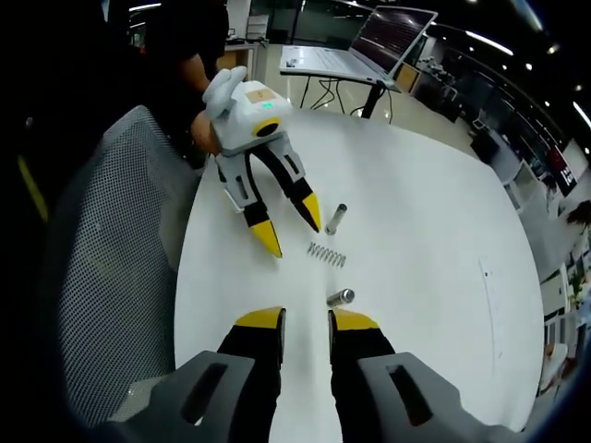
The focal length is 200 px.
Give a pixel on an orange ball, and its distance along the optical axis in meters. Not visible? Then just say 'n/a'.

n/a

Give a pixel on a sprung pin, and its distance along the optical axis in meters. Not visible? Then just say 'n/a'.

(341, 297), 0.191 metres

